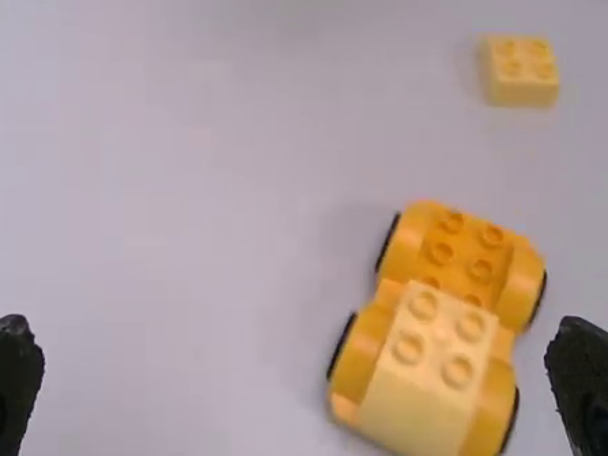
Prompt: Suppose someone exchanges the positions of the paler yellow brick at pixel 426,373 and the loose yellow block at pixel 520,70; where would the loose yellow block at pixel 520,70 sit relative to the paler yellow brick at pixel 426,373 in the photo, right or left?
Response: Left

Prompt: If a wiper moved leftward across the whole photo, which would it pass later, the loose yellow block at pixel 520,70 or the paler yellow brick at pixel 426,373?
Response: The paler yellow brick

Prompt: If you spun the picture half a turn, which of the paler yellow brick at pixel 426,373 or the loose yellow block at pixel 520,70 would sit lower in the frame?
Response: The loose yellow block

